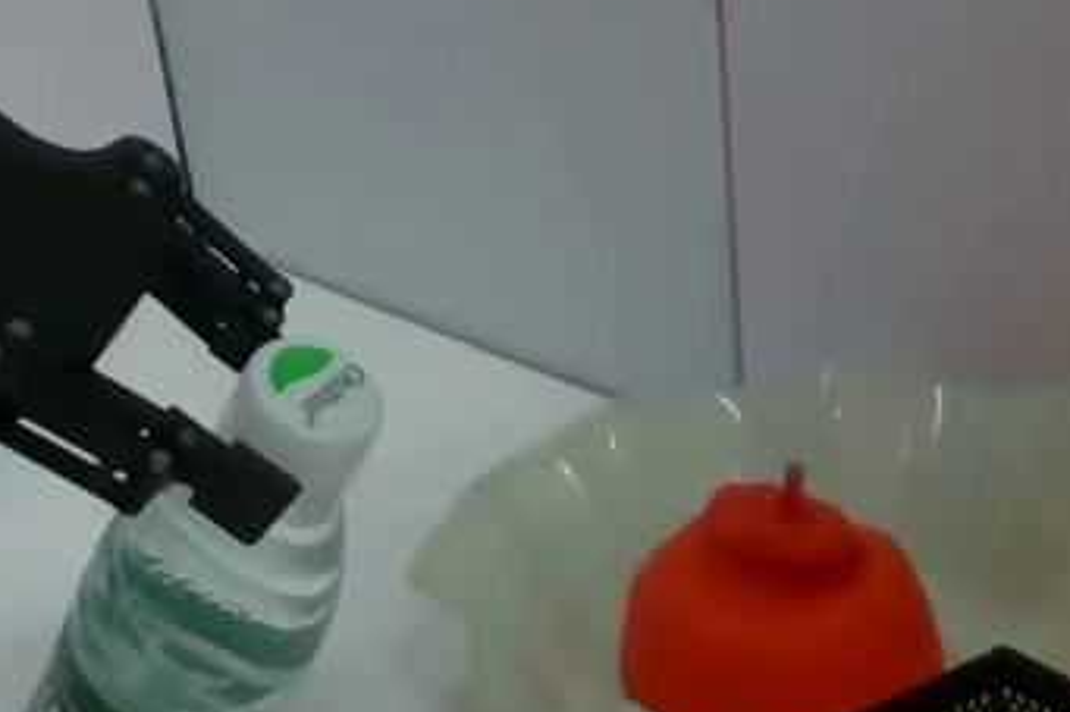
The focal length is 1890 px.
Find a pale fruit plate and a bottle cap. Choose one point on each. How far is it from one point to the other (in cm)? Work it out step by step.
Pale fruit plate: at (1065, 531), depth: about 54.9 cm
Bottle cap: at (305, 406), depth: about 42.4 cm
Gap in the image plane: about 22.2 cm
Depth gap = 54.9 - 42.4 = 12.5 cm
Distance = sqrt(gap in the image plane^2 + depth gap^2) = sqrt(22.2^2 + 12.5^2) = 25.5 cm
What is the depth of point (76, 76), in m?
0.953
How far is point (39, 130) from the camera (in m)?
0.953
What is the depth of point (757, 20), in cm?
61.0
